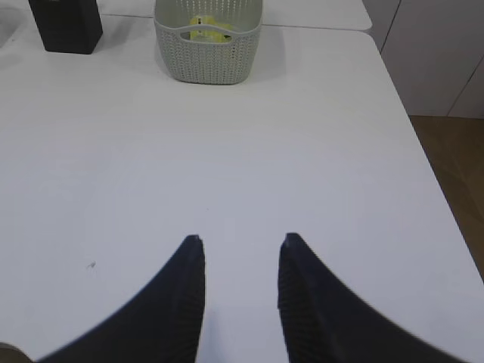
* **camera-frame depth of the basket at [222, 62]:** 52.4 centimetres.
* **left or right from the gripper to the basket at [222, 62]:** Left.
